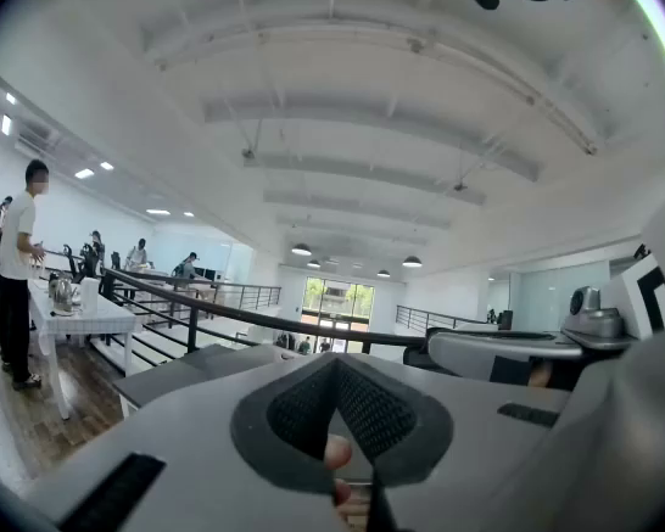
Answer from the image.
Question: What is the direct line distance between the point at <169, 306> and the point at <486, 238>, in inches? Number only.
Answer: 268.7

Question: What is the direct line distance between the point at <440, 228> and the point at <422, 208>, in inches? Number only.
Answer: 40.1

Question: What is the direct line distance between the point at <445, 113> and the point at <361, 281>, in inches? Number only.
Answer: 266.4

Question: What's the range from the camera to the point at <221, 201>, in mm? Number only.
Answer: 3316

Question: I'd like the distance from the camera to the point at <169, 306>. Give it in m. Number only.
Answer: 2.696

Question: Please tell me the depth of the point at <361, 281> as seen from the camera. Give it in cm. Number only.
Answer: 798.6

